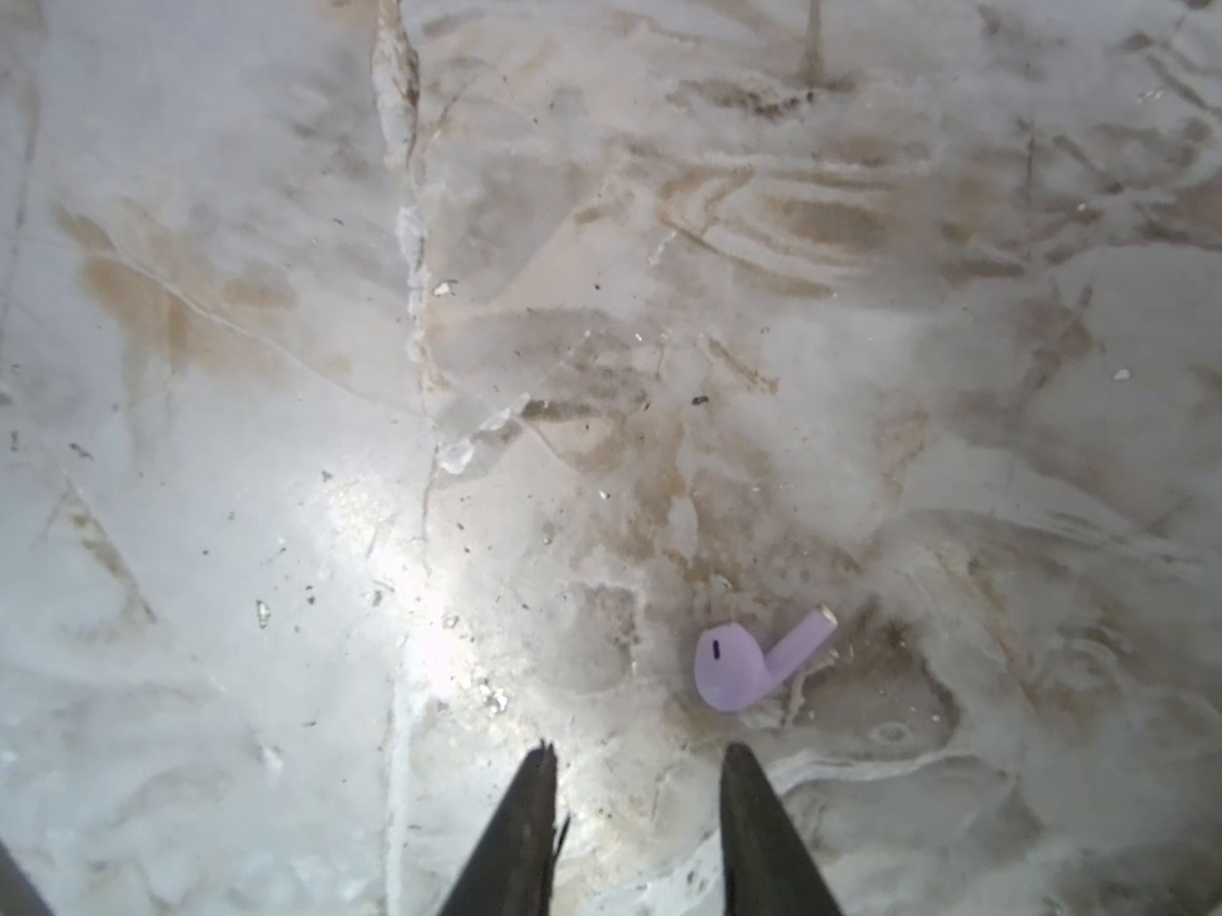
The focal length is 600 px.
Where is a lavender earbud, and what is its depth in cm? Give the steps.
Position in the image: (738, 672)
Edges: (694, 675), (816, 651)
Size in the image = √((816 − 694)² + (675 − 651)²) = 124 px
Physical size ≈ 2.8 cm
Depth = focal length × physical size ÷ size in the image = 600 × 2.8 ÷ 124 = 13.5 cm
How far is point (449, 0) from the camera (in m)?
0.14
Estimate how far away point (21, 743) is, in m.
0.14
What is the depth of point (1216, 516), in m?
0.14
